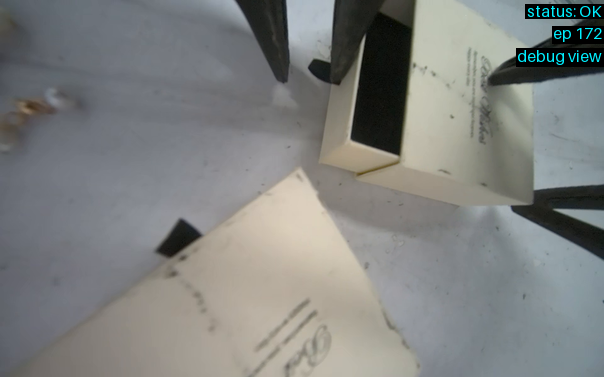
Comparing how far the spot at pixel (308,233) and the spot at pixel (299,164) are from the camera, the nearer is the spot at pixel (308,233).
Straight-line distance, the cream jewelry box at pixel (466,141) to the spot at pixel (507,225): 9.6cm.
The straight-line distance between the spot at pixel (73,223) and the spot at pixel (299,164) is 8.7cm.
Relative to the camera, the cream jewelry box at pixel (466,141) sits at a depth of 9.1cm.
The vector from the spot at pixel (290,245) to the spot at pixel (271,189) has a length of 1.7cm.
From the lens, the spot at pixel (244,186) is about 9.5cm away.
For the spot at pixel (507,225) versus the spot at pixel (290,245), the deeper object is the spot at pixel (507,225).
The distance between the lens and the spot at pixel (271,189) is 6.3cm.
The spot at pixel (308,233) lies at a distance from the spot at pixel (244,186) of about 4.3cm.
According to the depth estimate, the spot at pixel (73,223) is 7.5cm from the camera.
